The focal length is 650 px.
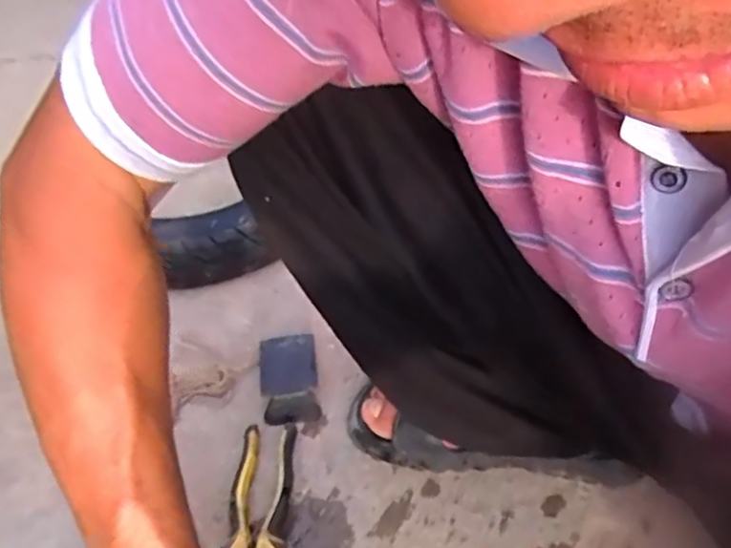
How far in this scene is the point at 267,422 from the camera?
2.196ft

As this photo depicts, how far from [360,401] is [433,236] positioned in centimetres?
34.0

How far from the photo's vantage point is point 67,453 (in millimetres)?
311

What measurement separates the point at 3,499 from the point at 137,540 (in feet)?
1.438

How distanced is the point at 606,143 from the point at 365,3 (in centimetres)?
10.8

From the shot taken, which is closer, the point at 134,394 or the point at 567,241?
the point at 567,241

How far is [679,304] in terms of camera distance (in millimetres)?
245

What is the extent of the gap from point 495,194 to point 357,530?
0.393 m

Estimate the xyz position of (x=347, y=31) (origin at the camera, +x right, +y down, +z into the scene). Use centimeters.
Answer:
(-0.7, -9.9, 26.4)

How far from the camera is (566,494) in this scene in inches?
23.14

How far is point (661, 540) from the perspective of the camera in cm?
55.0

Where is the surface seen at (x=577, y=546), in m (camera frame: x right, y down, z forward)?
(0.185, 0.238, 0.555)

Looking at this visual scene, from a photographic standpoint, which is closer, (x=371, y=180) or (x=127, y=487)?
(x=127, y=487)

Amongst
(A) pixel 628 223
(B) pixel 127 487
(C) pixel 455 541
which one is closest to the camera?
(A) pixel 628 223

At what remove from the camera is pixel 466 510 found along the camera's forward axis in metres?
0.590

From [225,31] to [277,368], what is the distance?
1.532 ft

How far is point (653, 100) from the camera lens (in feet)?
0.414

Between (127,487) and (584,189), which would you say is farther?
(127,487)

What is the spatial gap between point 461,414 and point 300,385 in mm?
227

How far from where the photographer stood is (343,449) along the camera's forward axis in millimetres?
641

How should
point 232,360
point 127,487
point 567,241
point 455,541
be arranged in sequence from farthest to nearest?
1. point 232,360
2. point 455,541
3. point 127,487
4. point 567,241

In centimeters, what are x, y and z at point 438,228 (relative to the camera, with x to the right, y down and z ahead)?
(4.0, -2.5, 35.0)

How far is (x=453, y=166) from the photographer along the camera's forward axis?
1.092 ft
